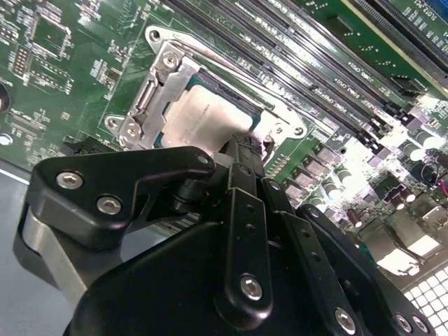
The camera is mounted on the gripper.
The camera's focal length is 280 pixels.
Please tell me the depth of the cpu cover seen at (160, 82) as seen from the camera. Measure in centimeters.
15 cm

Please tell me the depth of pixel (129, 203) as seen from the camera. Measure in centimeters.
7 cm

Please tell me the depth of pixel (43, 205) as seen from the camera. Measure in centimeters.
7 cm

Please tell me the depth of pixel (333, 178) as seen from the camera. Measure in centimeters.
18 cm

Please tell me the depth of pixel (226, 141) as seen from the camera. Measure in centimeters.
16 cm

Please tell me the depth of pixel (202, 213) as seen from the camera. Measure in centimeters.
11 cm

